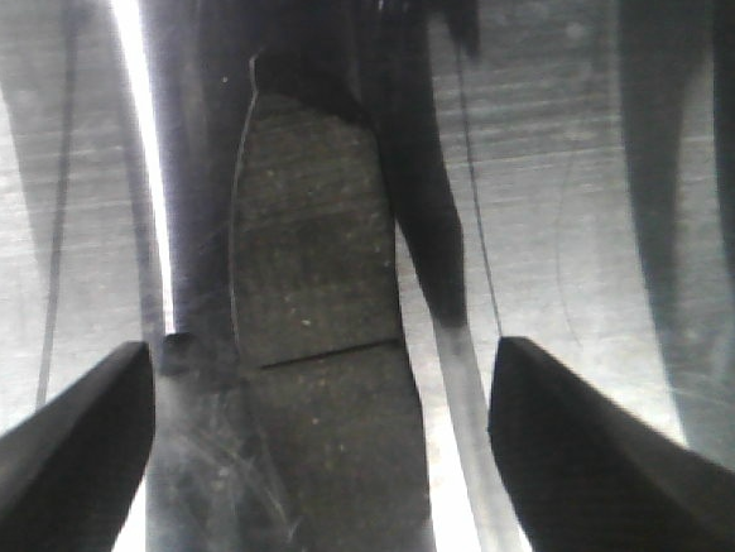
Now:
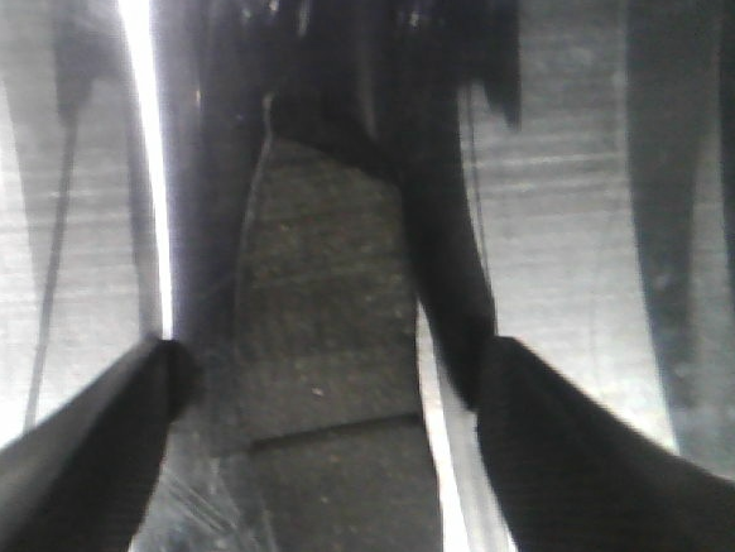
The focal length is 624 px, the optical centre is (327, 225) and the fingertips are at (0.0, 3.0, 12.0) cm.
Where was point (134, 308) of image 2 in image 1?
[135, 257]
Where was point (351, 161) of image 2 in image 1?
[330, 110]
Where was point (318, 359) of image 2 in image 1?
[306, 293]
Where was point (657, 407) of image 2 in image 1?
[622, 332]
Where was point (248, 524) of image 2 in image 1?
[247, 453]
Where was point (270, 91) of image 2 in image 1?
[254, 52]
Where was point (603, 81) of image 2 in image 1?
[559, 33]
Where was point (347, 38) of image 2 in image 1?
out of view
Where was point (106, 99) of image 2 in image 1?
[103, 64]
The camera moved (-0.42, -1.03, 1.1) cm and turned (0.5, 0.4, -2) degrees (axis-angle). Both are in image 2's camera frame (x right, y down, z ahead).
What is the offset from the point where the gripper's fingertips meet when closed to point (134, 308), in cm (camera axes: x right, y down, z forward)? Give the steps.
In image 1: (135, 257)
Lens distortion: small
Without the rotation = (135, 257) rotated by (-0.5, -0.4, 2) degrees = (129, 256)
Parallax in y = 256 - 308 = -52 px
Pixels from centre = 256 - 225 = 31 px
Depth = (focal length * move down - pixels from centre * move ahead) / parallax = (624 * (-1.03) - 31 * 1.1) / (-52) = (-642.72 - 34.1) / (-52) = -676.82 / (-52) = 13.0 cm
Right of the camera = (x - centre x) * depth / focal length = (134 - 327) * 13.0 / 624 = -4.0 cm
Down from the camera = (y - centre y) * depth / focal length = (308 - 225) * 13.0 / 624 = 1.7 cm
Offset = (right, down, depth) - fingertips = (-4.0, 1.7, 13.0) - (0.0, 3.0, 12.0) = (-4.0, -1.3, 1.0) cm
Between the fingers? maybe
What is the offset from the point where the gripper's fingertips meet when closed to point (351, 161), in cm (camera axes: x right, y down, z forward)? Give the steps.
In image 1: (330, 110)
Lens distortion: small
Without the rotation = (330, 110) rotated by (-0.5, -0.4, 2) degrees = (330, 116)
Parallax in y = 116 - 161 = -45 px
Pixels from centre = 116 - 225 = -109 px
Depth = (focal length * move down - pixels from centre * move ahead) / parallax = (624 * (-1.03) - (-109) * 1.1) / (-45) = (-642.72 - (-119.9)) / (-45) = -522.82 / (-45) = 11.6 cm
Right of the camera = (x - centre x) * depth / focal length = (351 - 327) * 11.6 / 624 = 0.4 cm
Down from the camera = (y - centre y) * depth / focal length = (161 - 225) * 11.6 / 624 = -1.2 cm
Offset = (right, down, depth) - fingertips = (0.4, -1.2, 11.6) - (0.0, 3.0, 12.0) = (0.4, -4.2, -0.4) cm
Between the fingers? no
